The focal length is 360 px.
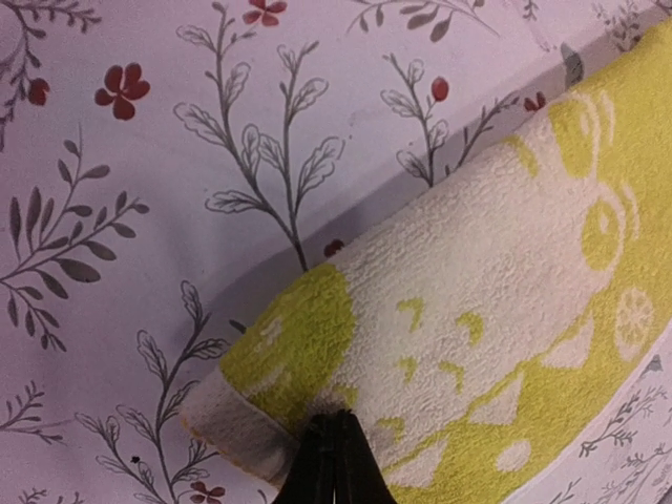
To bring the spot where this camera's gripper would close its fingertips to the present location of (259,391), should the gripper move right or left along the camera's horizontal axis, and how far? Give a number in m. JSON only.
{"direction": "left", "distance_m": 0.019}

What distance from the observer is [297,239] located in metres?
0.091

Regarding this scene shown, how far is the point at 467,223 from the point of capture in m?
0.093

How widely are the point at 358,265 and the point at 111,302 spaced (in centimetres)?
6.8

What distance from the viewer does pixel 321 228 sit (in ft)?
0.302

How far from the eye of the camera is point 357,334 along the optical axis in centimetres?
8.9

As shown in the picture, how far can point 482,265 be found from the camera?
0.310 ft

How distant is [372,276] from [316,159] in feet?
0.109

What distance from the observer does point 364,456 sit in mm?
70

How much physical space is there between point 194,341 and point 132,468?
53 millimetres

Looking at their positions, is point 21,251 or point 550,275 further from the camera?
point 550,275

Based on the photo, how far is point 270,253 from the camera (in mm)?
90

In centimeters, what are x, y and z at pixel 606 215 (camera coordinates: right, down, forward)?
(9.8, -1.1, 10.2)

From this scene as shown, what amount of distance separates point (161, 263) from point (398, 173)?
0.067 meters

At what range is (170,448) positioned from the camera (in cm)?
8.9

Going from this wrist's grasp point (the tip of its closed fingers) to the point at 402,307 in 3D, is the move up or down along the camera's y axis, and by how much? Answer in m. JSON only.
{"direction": "up", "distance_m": 0.036}

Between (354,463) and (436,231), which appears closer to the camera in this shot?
(354,463)

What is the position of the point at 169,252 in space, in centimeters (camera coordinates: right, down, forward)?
(-4.2, 0.2, 8.6)

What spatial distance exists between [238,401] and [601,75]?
0.168 m

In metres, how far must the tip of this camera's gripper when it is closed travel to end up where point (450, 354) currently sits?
0.039

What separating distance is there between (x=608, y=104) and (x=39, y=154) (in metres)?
0.191

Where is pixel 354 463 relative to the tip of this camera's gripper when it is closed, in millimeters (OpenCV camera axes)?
(4, -5, -27)

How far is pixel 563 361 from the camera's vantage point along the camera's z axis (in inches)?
3.98

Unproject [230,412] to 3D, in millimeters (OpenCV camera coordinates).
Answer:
(-27, 44, 85)

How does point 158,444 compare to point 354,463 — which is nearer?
point 354,463
